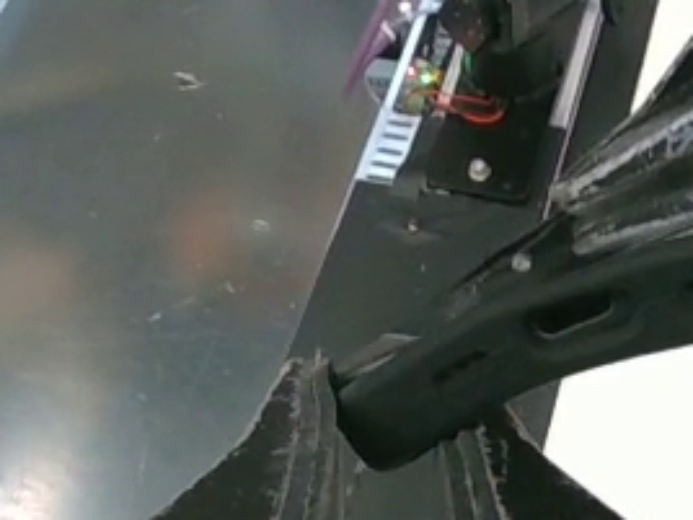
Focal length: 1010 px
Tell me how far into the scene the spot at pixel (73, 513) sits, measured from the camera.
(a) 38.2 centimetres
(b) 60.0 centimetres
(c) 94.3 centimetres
(b)
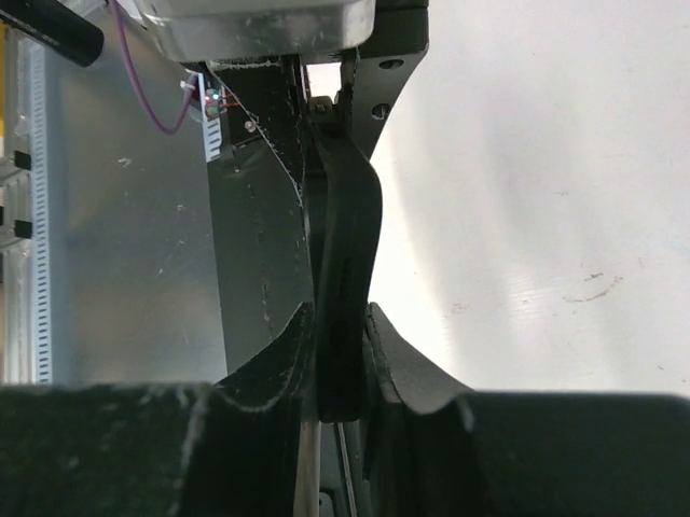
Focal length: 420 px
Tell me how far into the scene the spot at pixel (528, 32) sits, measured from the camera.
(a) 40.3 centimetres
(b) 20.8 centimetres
(a)
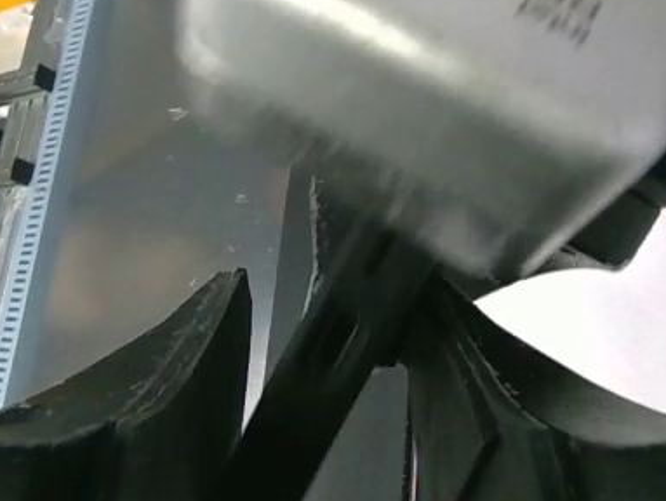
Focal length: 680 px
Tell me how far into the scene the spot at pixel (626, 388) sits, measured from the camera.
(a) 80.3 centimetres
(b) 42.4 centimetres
(b)
